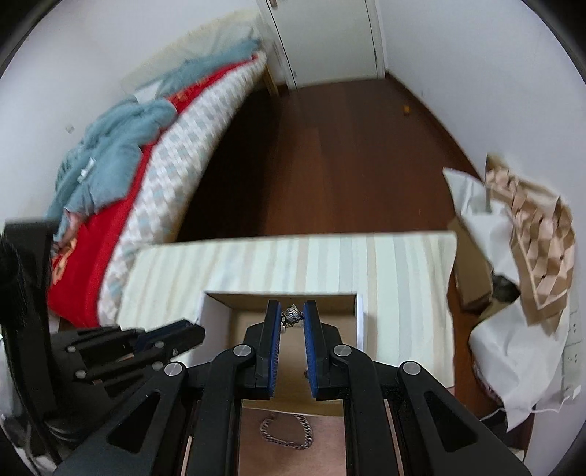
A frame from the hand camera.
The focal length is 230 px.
The estimated depth of the point at (333, 382) from the camera is 6.8 cm.
Measured from the camera, the point at (445, 248) is 29.0 cm away.
Of the two, the point at (283, 144) and the point at (157, 253), the one nearest the camera is the point at (157, 253).
The point at (193, 116) appears at a camera distance of 69.8 cm.
From the lens, the point at (178, 91) is about 119.8 cm away.
